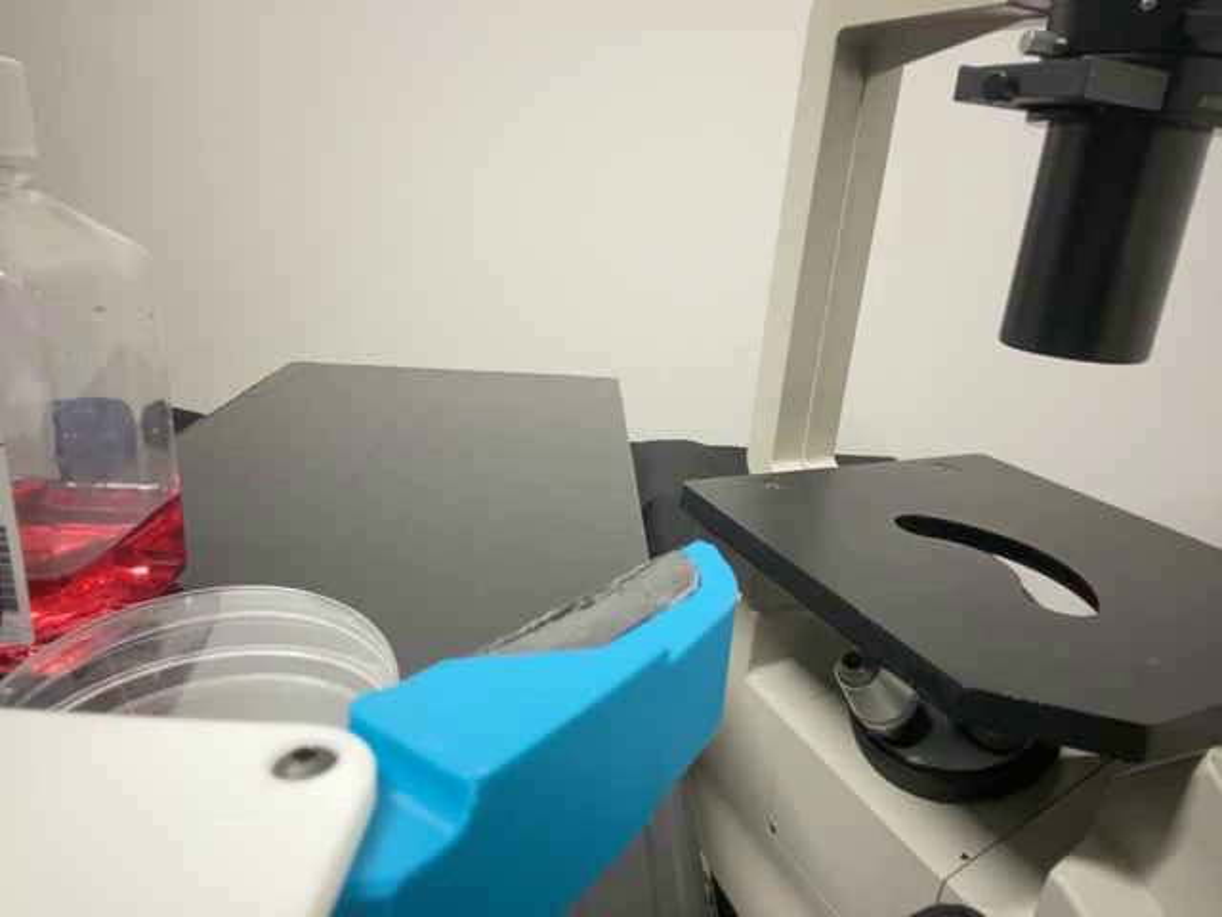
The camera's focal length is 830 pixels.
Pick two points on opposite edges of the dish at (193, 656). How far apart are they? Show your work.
Physical size ≈ 8.4 cm
Opposite edges: (50, 644), (395, 659)
Apparent size = √((395 - 50)² + (659 - 644)²) = 345 px
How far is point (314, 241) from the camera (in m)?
1.025
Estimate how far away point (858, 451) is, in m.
1.112
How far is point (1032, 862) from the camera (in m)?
0.276
